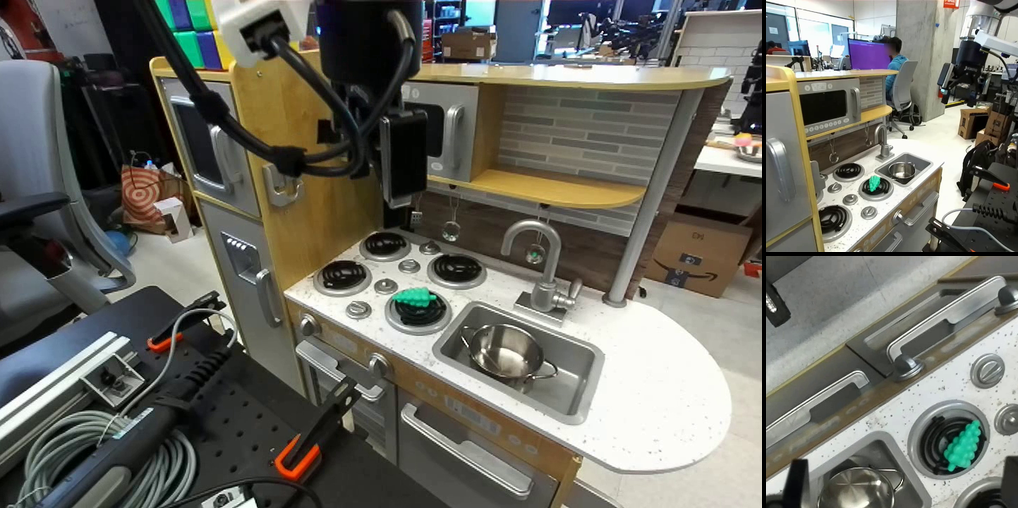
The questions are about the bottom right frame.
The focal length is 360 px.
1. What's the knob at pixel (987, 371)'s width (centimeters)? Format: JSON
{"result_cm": 5.1}
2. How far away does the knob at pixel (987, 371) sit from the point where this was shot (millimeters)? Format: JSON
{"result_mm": 541}
